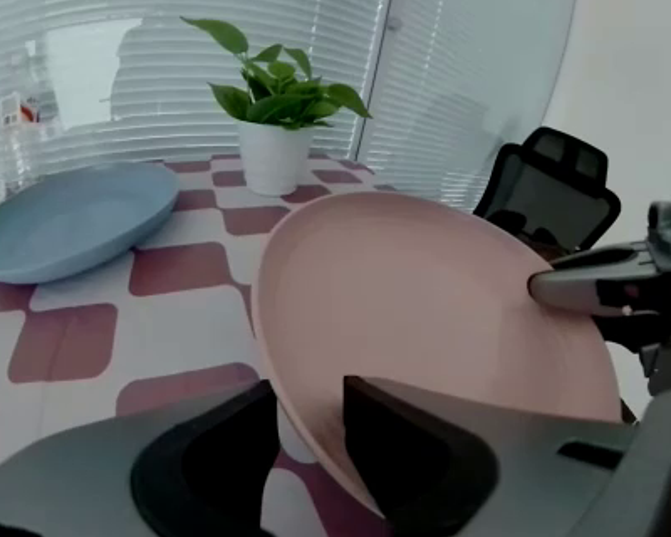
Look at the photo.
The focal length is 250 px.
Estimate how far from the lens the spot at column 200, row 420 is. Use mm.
~59 mm
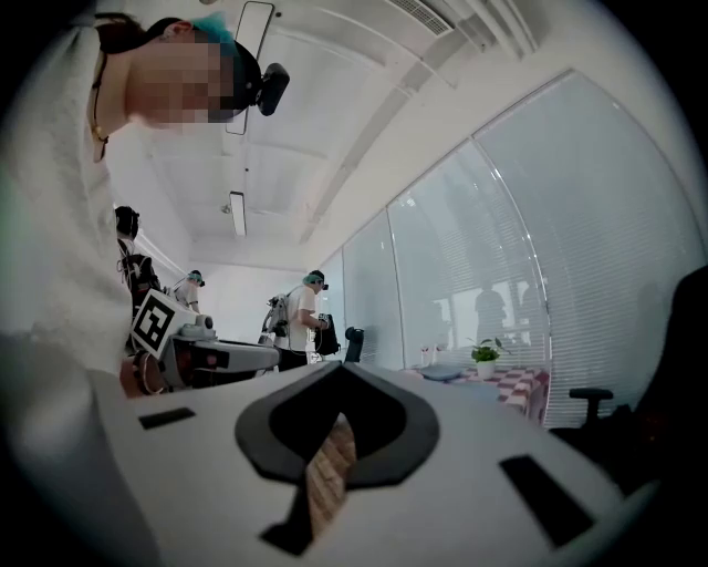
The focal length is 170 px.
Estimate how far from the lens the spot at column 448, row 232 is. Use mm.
~1120 mm
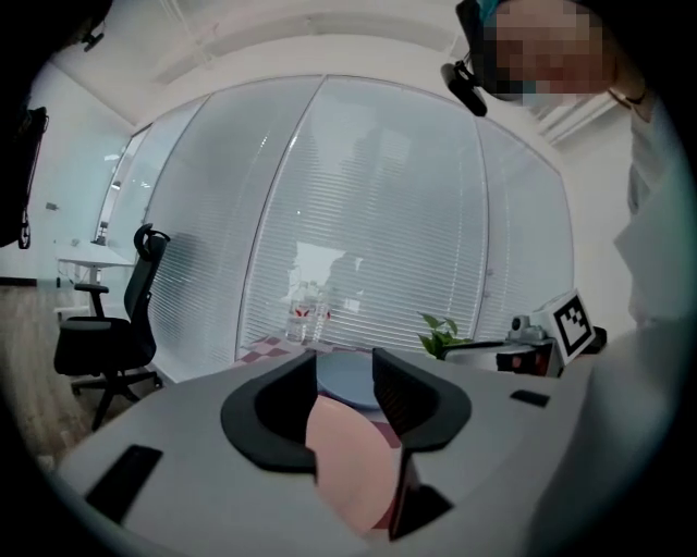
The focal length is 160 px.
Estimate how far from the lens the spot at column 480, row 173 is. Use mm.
~682 mm
